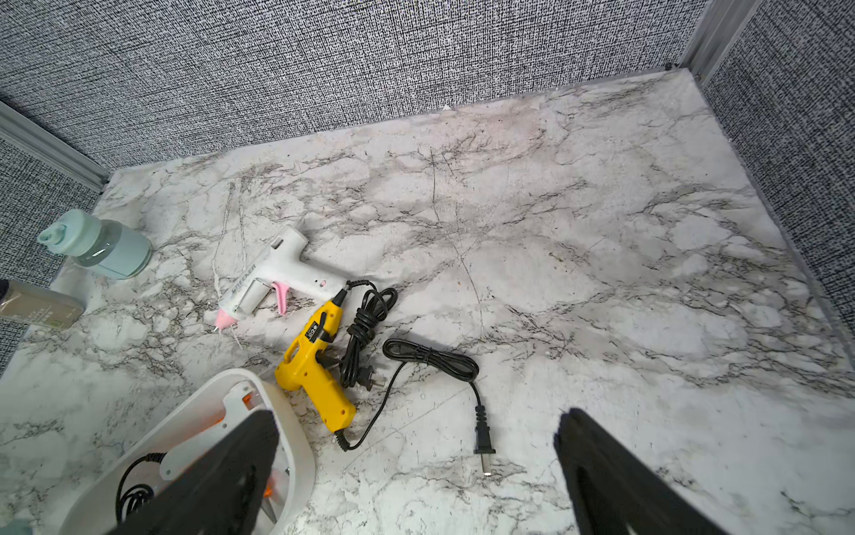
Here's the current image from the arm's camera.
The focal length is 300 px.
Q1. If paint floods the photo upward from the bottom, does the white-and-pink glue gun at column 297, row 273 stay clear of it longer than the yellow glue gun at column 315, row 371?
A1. Yes

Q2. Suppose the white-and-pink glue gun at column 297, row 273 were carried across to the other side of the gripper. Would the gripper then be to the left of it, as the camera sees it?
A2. Yes

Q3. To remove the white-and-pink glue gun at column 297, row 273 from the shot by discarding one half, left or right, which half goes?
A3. Left

